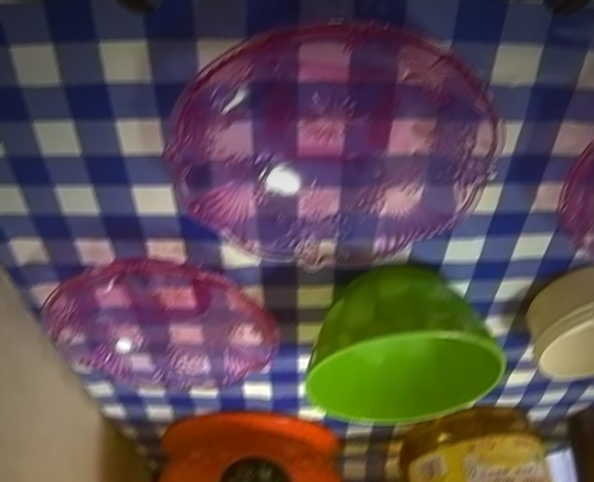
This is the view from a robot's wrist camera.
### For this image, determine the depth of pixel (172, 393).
about 0.640 m

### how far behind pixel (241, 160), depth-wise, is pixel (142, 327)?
about 0.158 m

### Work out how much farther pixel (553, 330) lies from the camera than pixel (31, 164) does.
about 0.090 m

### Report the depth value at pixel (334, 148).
about 0.382 m

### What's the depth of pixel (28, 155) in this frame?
about 0.385 m

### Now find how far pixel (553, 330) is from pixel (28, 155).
about 0.410 m

